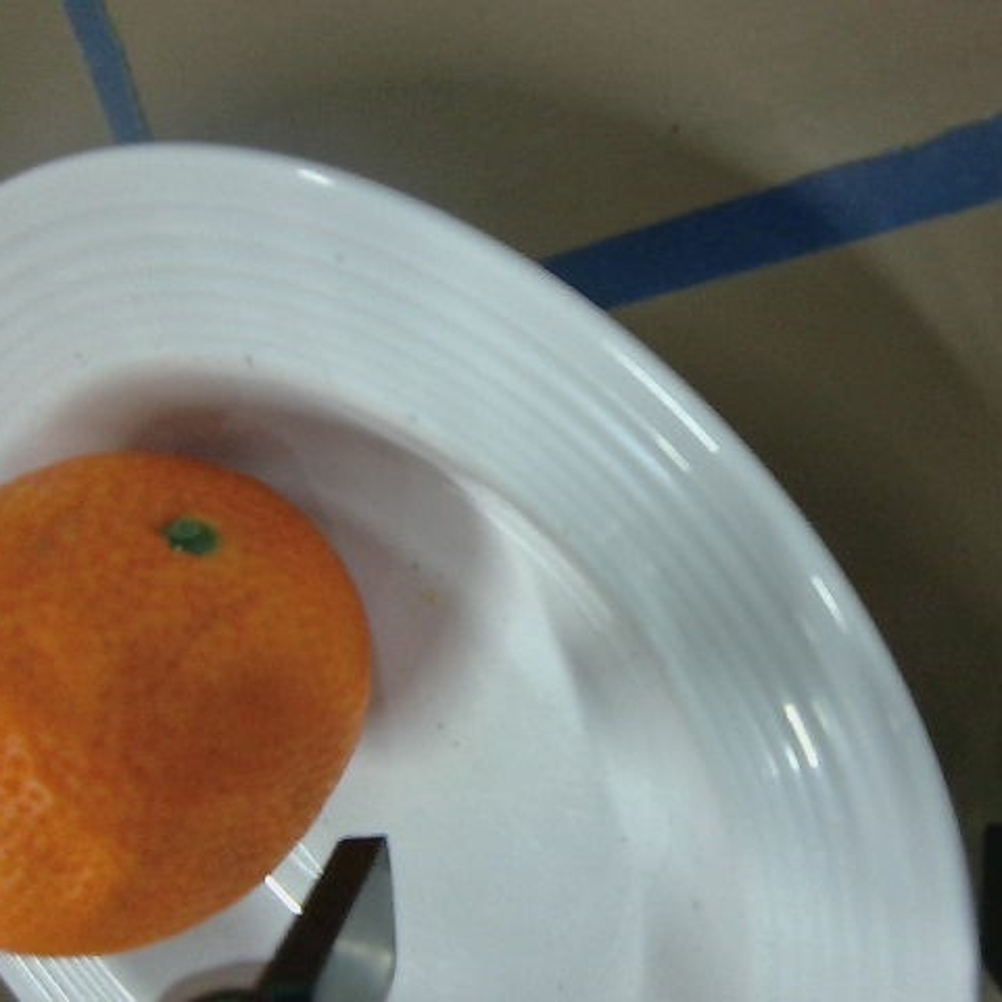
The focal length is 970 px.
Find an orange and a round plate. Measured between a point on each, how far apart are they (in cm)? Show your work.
Orange: pixel (134, 698), depth ≈ 12.3 cm
Round plate: pixel (627, 458), depth ≈ 11.7 cm
Difference across the image ≈ 6.9 cm
Depth difference = 12.3 - 11.7 = 0.6 cm
Distance = sqrt(difference across the image^2 + depth difference^2) = sqrt(6.9^2 + 0.6^2) = 6.9 cm
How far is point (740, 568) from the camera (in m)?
0.116
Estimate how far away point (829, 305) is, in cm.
13.1
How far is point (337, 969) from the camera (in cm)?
11.6
